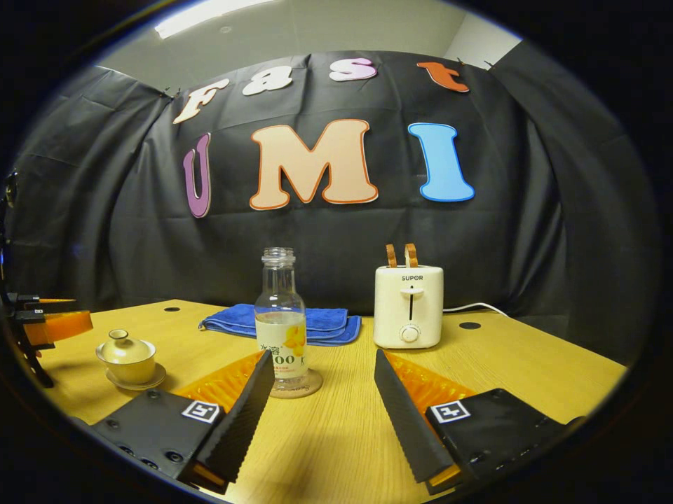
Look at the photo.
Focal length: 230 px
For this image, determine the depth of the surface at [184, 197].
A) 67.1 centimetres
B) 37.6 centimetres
A
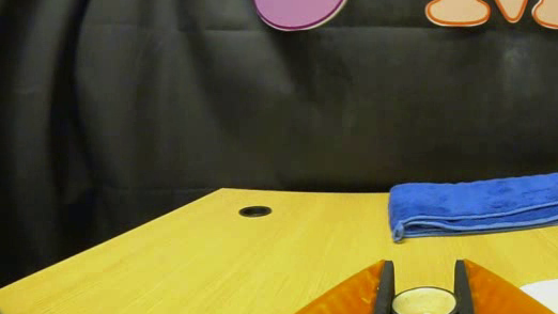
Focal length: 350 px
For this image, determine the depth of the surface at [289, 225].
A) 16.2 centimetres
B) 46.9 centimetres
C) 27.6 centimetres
B
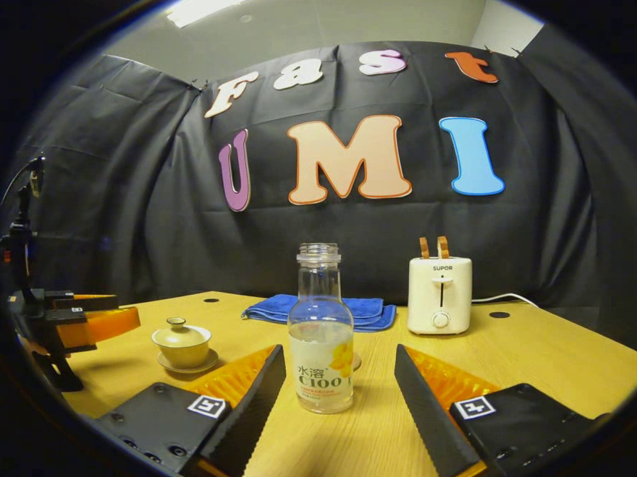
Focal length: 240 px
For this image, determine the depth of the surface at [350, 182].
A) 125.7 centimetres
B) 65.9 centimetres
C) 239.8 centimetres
B
